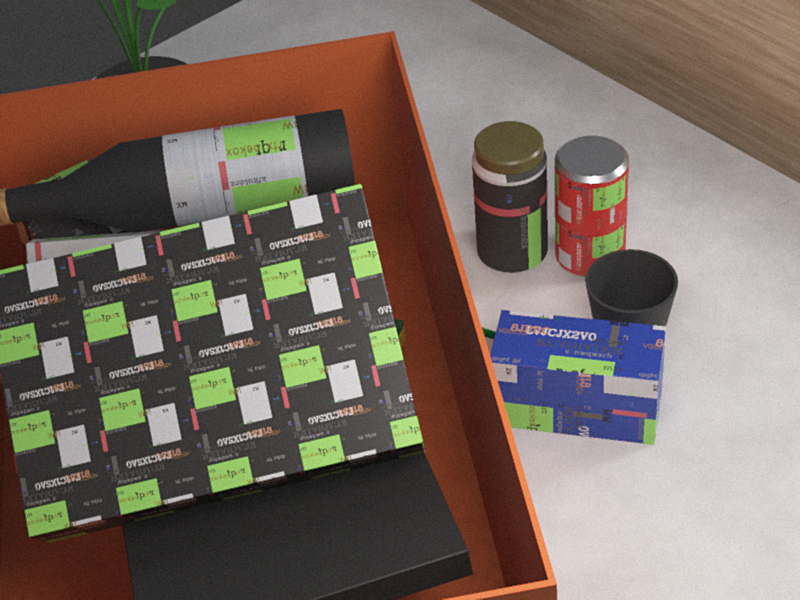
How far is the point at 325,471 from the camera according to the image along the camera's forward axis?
1.081m

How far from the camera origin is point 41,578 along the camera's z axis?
121.8 cm

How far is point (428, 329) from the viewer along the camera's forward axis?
54.45 inches

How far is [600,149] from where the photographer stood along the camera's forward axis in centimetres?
136.0

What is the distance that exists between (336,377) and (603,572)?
281 millimetres

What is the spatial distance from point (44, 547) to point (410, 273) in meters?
0.424

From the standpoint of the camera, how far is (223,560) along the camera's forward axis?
1.048 m

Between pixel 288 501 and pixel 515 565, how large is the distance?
16.8 centimetres

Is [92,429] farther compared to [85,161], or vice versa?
[85,161]

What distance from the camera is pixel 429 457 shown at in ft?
4.186

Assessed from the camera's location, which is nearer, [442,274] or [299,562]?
[299,562]

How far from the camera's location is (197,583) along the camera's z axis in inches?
40.69

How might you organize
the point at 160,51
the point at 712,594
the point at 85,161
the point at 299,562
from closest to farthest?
the point at 299,562 → the point at 712,594 → the point at 85,161 → the point at 160,51

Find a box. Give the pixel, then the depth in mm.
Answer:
(580, 375), 1230 mm

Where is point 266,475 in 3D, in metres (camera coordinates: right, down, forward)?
(-0.092, 0.121, 1.054)

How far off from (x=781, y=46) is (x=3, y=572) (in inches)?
34.54

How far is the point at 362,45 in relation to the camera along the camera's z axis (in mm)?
1345

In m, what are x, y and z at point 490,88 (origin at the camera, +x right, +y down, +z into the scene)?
(0.097, -0.227, 1.639)
